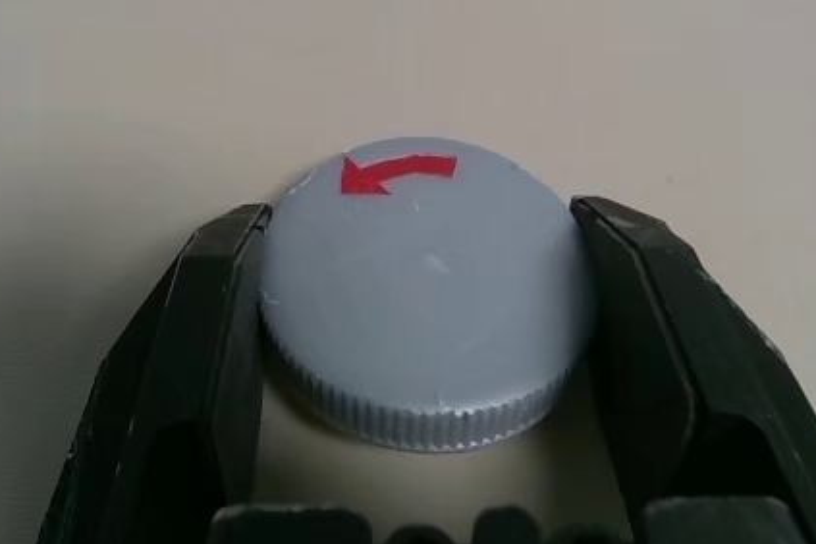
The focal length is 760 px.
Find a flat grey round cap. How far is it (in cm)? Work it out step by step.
Position in the image: (421, 288)
Endpoints: (426, 137), (426, 452)
Span in the image = 452 - 137 = 315 px
Physical span ≈ 5.0 cm
Distance from the camera = focal length × physical span / span in the image = 760 × 5.0 / 315 = 12.1 cm
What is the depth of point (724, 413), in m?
0.076
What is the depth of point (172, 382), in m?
0.081
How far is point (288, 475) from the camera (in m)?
0.119
